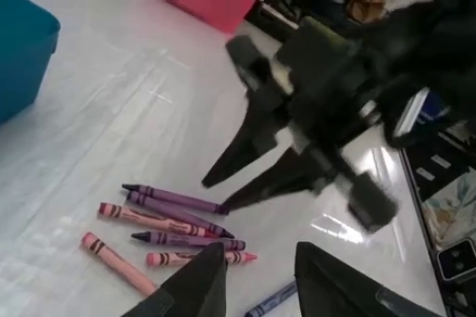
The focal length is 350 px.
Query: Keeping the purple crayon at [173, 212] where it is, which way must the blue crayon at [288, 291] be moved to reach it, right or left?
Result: left
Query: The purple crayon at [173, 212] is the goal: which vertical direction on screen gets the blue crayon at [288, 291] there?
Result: up
